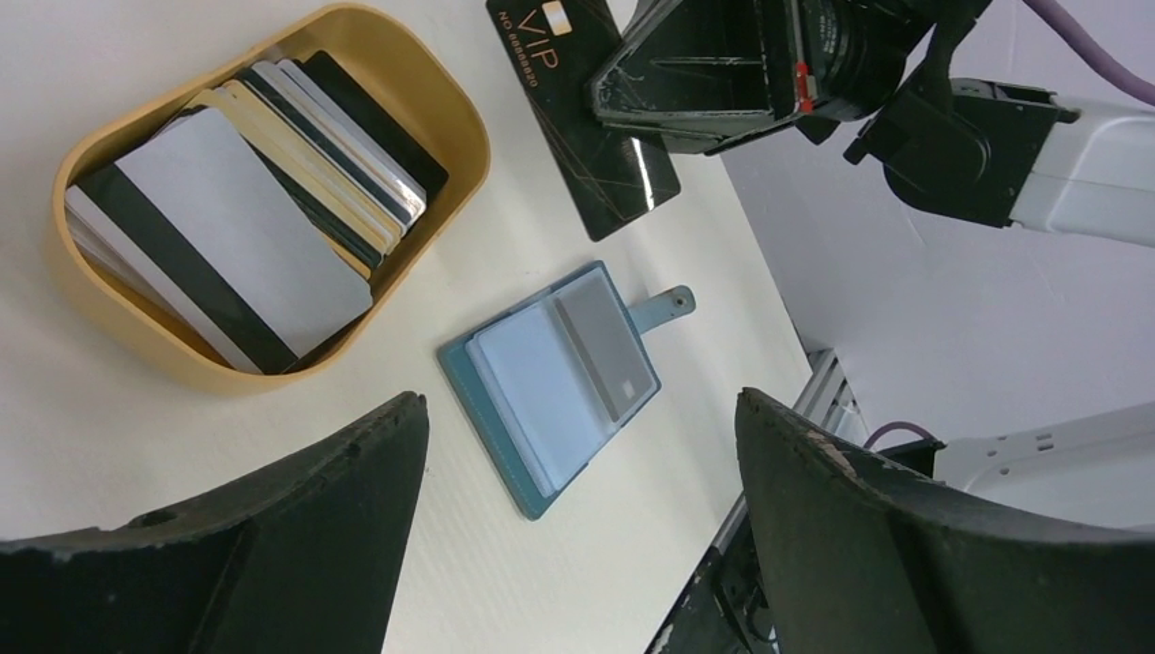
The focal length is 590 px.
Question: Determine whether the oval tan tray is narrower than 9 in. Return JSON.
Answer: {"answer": true}

